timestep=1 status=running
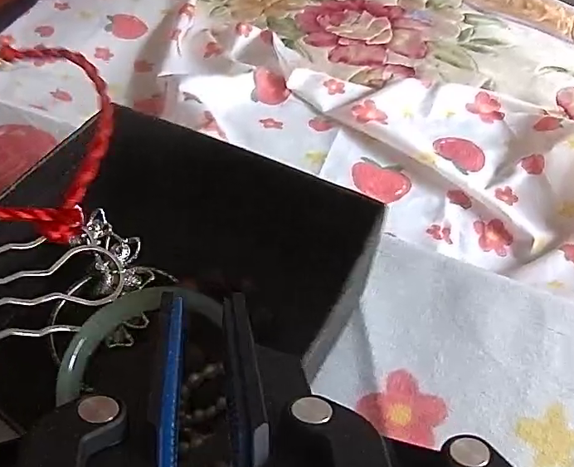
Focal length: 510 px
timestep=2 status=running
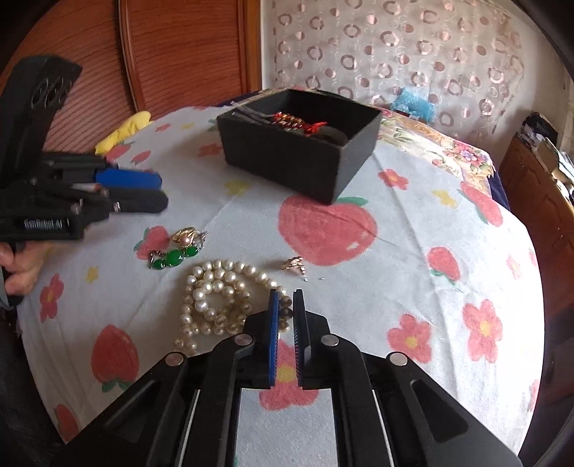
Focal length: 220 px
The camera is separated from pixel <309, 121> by 9.8 inches.
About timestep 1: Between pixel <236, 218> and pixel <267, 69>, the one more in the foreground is pixel <236, 218>.
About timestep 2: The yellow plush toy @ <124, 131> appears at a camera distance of 17.9 inches.
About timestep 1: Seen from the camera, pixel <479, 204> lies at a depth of 24.4 inches.
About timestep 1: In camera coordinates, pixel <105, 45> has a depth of 31.2 inches.
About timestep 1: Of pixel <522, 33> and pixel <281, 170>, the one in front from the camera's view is pixel <281, 170>.
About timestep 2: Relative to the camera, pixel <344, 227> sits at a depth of 6.7 inches.
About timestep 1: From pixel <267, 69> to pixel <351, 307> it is 26.2 inches.
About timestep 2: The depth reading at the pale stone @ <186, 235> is 6.2 inches.
